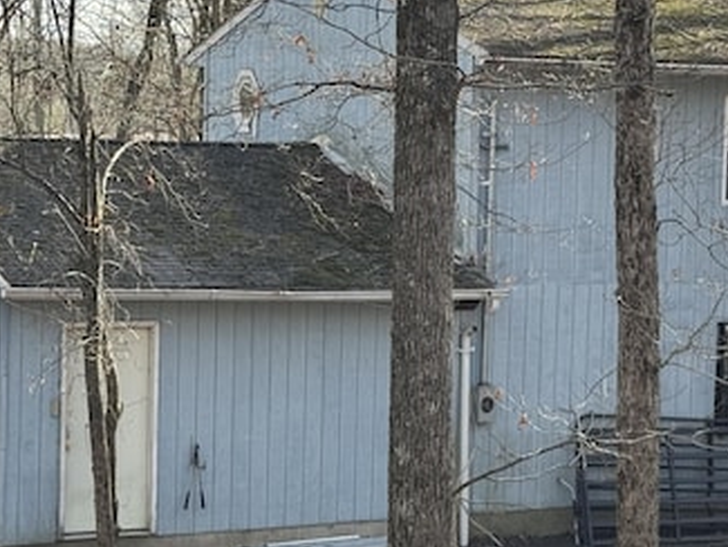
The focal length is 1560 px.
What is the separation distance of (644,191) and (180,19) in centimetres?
2244

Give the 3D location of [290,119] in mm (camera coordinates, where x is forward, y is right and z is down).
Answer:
(20577, -970, -2013)

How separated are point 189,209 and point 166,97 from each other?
4.80m

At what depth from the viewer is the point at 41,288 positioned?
48.9 feet

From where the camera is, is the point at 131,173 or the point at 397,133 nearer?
the point at 397,133

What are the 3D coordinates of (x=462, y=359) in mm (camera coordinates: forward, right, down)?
(17048, 1077, 943)

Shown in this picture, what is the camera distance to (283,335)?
649 inches

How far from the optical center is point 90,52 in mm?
11402

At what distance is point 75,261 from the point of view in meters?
15.0

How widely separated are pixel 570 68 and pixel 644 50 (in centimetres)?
710

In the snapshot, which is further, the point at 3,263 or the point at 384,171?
the point at 384,171

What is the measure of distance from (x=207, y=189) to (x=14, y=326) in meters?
3.50

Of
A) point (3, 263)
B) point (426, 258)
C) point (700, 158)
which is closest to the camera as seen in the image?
point (426, 258)

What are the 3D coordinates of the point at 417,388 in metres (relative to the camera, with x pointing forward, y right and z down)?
(8.19, 0.28, 0.61)

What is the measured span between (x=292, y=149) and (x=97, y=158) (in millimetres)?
7489

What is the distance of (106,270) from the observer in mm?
15293

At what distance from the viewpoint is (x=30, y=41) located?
13407mm

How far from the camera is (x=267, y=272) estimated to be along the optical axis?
16364mm

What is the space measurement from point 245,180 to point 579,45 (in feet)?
13.8

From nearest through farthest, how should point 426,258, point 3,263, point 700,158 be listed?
point 426,258 < point 3,263 < point 700,158

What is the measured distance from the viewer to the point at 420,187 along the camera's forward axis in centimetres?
827

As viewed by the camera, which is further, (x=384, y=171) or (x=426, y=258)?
(x=384, y=171)

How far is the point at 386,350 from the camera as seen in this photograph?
666 inches
